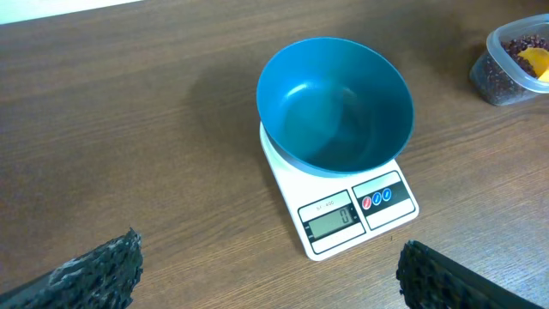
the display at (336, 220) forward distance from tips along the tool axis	18.9 cm.
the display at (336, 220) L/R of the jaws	Right.
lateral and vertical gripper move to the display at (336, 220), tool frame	Right 7.2 cm / down 14.0 cm.
